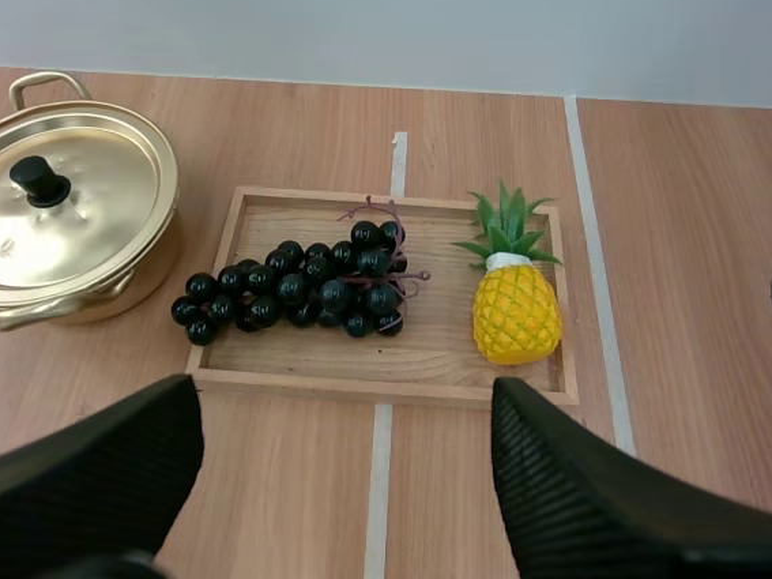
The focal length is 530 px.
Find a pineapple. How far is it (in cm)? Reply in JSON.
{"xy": [518, 319], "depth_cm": 33.1}
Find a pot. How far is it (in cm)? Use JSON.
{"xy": [72, 232], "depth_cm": 34.4}
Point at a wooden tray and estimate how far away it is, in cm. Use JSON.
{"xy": [433, 364], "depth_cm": 37.4}
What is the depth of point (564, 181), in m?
0.468
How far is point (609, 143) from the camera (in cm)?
49.1
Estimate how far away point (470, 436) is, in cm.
35.8
